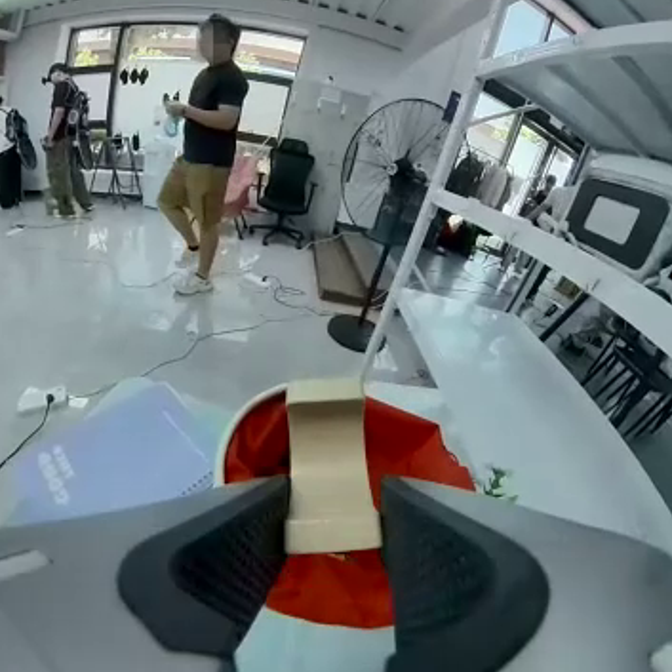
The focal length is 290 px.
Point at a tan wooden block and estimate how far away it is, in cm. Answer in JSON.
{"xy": [328, 465], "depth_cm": 10.2}
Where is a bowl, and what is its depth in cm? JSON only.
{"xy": [427, 450], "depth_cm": 21.0}
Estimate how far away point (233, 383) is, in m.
1.392
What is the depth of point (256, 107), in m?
3.207
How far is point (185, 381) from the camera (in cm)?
131.7
